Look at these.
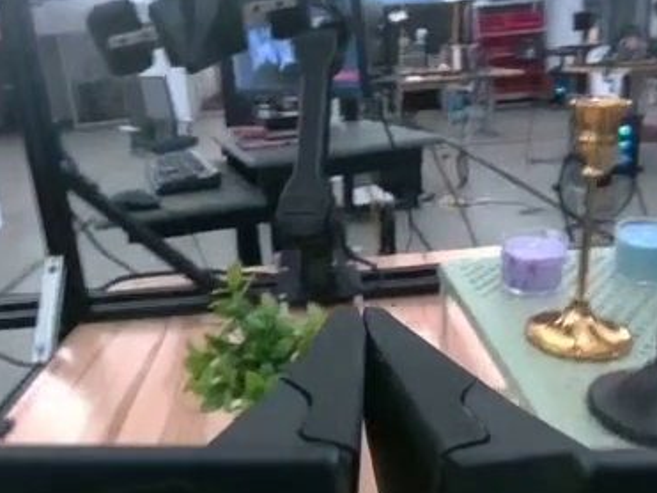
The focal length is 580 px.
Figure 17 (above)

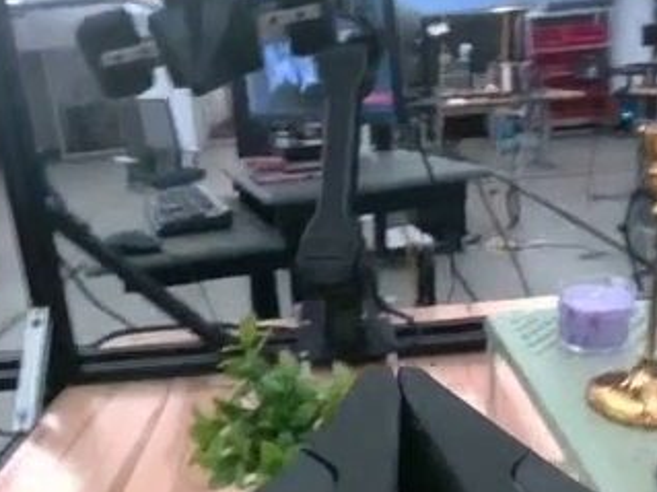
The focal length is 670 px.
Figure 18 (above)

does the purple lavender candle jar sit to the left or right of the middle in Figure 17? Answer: right
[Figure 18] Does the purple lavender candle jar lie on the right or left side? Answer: right
